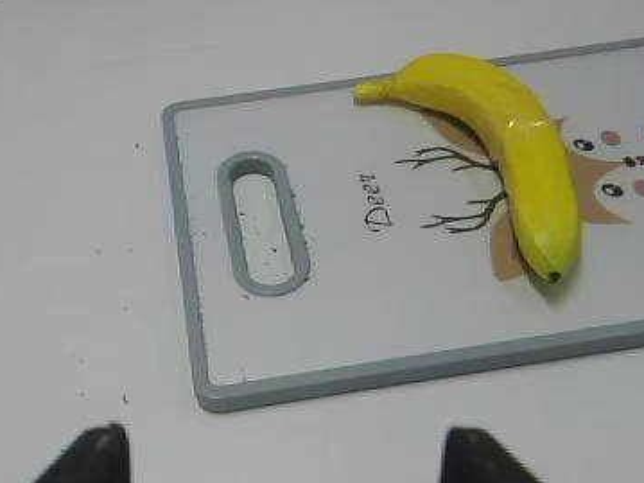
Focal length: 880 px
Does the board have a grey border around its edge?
Yes, a grey border runs around the edge of the board.
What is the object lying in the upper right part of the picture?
It is a yellow banana, possibly a toy one.
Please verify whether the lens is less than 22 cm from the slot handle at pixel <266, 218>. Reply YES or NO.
NO
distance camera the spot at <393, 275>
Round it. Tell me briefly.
47 cm, roughly.
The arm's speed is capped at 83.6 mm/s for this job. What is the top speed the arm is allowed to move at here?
The arm may move at up to 83.6 mm/s.
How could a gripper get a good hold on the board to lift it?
Hook a finger through the oblong opening near its left end and lift slowly, after clearing off whatever is resting on top.
